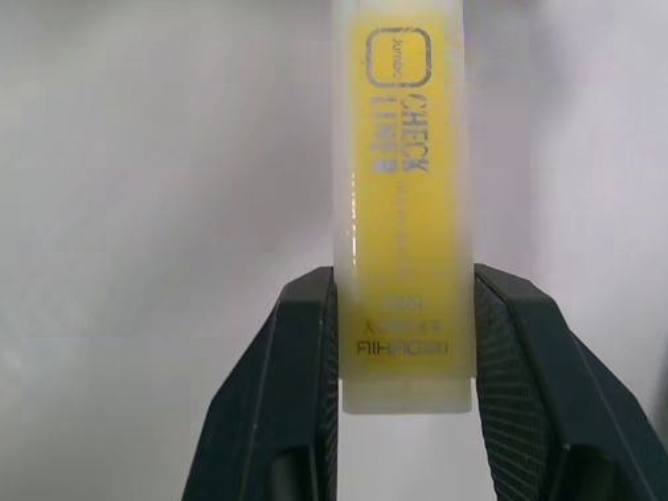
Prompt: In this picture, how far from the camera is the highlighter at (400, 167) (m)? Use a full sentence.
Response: The camera is separated from the highlighter at (400, 167) by 0.090 m.

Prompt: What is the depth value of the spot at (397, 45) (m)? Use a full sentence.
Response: The spot at (397, 45) sits 0.092 m from the camera.

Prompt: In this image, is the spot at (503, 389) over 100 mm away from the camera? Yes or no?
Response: No.

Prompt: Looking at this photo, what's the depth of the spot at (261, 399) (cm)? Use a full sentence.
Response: The range from the camera to the spot at (261, 399) is 6.5 cm.

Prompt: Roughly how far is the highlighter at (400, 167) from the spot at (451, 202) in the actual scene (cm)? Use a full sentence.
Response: Going straight from the highlighter at (400, 167) to the spot at (451, 202) covers 1.1 cm.

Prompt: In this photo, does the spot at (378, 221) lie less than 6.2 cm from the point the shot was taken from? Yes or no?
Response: No.

